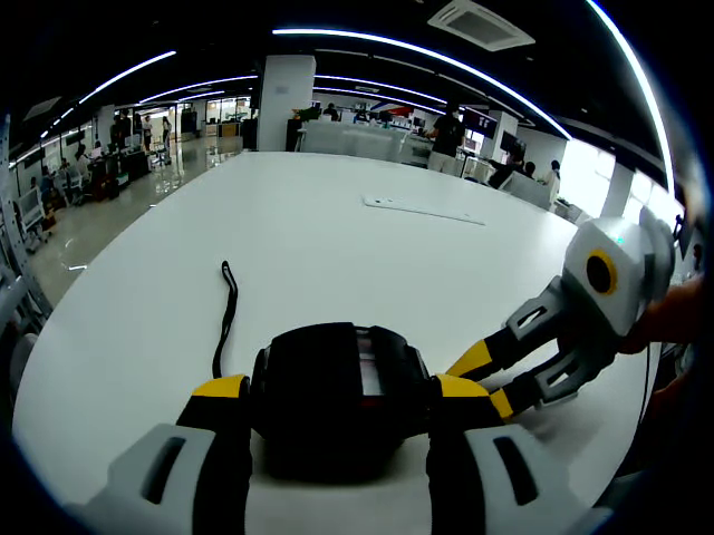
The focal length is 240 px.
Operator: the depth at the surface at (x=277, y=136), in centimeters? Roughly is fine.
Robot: About 437 centimeters from the camera.
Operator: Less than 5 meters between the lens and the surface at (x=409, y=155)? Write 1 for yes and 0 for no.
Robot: 1
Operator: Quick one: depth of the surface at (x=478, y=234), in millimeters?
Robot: Around 427 millimeters.
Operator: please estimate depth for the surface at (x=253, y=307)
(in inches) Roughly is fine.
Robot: Depth: 8 inches.
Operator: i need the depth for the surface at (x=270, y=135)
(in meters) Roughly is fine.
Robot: Approximately 4.34 meters.
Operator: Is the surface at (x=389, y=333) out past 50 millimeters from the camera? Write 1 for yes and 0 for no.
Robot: 1
